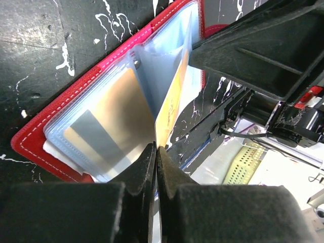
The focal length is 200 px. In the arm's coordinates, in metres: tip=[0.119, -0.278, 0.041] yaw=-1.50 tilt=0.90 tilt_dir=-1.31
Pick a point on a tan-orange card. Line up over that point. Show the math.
Tan-orange card: at (169, 109)
Spot straight below the gripper: (139, 137)
Error right in the picture ≈ 0.016 m
Error up in the picture ≈ 0.027 m
Picture right, in the arm's axes = (cos(yaw), sin(yaw)) = (cos(-1.50), sin(-1.50)) = (0.071, -0.997)
Picture up, in the arm's axes = (-sin(yaw), cos(yaw)) = (0.997, 0.071)
Move = error right × picture right + error up × picture up = 0.016 × (0.071, -0.997) + 0.027 × (0.997, 0.071) = (0.028, -0.014) m
New position = tip + move = (0.119, -0.278) + (0.028, -0.014) = (0.147, -0.292) m
Length of the move = √(0.028² + (-0.014)²) = 0.031 m
Lined up to begin with (within 0.02 m)? 0.031 ≥ 0.02, so no
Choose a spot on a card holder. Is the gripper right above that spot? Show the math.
Card holder: at (35, 139)
Spot straight below the gripper: (139, 137)
Error right in the picture ≈ -0.062 m
Error up in the picture ≈ 0.043 m
Picture right, in the arm's axes = (cos(yaw), sin(yaw)) = (cos(-1.50), sin(-1.50)) = (0.071, -0.997)
Picture up, in the arm's axes = (-sin(yaw), cos(yaw)) = (0.997, 0.071)
Move = error right × picture right + error up × picture up = -0.062 × (0.071, -0.997) + 0.043 × (0.997, 0.071) = (0.038, 0.065) m
New position = tip + move = (0.119, -0.278) + (0.038, 0.065) = (0.157, -0.213) m
Length of the move = √(0.038² + 0.065²) = 0.075 m
Lined up (within 0.02 m)? 0.075 ≥ 0.02, so no
